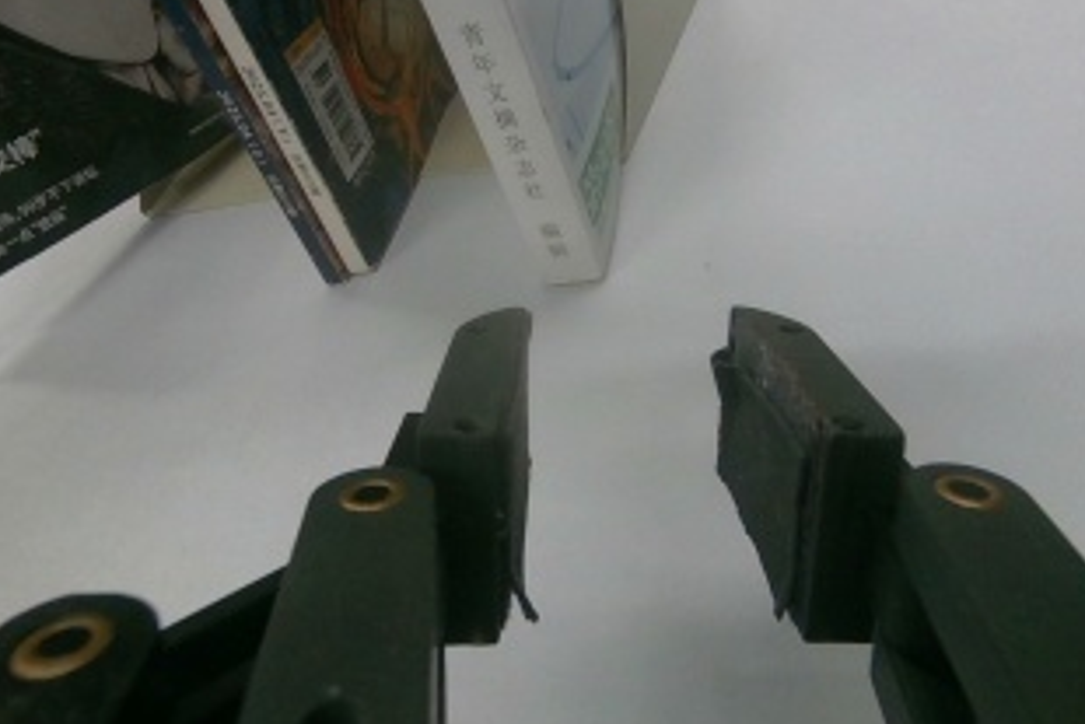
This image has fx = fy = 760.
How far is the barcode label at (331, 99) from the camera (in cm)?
20.6
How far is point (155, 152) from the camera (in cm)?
26.7
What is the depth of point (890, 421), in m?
0.072
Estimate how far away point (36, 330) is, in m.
0.263
